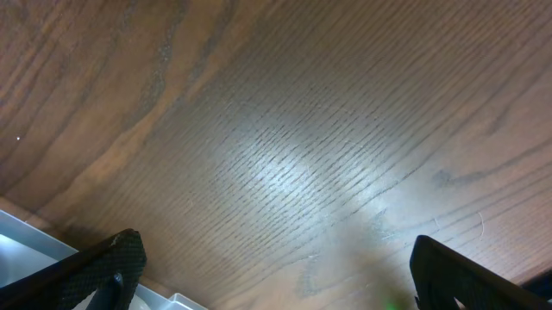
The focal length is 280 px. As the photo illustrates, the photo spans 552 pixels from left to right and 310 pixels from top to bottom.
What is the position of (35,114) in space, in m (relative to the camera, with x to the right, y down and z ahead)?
(-0.162, -0.027, 0.188)

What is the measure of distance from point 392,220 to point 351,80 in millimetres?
135

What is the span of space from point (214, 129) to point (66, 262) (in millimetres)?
139

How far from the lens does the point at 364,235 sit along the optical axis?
25.5cm

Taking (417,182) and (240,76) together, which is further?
(417,182)

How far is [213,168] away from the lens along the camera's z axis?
214 mm

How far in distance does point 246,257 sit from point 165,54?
0.184 meters

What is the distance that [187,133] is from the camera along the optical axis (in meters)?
0.200

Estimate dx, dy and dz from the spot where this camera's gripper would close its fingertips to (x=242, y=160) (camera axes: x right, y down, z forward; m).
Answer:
(-0.023, -0.030, 0.118)

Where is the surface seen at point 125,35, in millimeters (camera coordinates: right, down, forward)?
(-90, -72, 169)

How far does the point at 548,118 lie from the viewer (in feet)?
0.693

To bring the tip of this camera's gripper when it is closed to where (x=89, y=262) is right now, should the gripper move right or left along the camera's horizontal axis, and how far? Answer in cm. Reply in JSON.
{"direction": "left", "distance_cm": 4.6}

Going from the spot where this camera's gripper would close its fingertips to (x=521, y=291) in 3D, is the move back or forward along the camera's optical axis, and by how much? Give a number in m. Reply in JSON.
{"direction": "back", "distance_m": 0.035}

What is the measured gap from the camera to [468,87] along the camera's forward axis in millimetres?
196

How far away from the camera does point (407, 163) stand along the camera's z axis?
0.729 ft

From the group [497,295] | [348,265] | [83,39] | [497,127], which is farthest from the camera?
[348,265]

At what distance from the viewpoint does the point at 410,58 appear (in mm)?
184

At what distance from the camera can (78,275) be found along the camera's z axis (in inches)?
2.60

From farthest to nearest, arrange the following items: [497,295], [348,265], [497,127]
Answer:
[348,265] → [497,127] → [497,295]

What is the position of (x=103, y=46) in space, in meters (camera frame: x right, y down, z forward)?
(-0.105, -0.066, 0.172)

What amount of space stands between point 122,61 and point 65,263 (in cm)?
14.5

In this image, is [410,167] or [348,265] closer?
[410,167]

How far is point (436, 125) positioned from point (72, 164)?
0.274 m

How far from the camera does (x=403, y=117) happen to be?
0.669 ft

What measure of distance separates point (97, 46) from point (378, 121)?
0.193m

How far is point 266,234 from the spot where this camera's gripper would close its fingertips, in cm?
15.7

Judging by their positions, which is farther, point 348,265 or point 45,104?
point 348,265
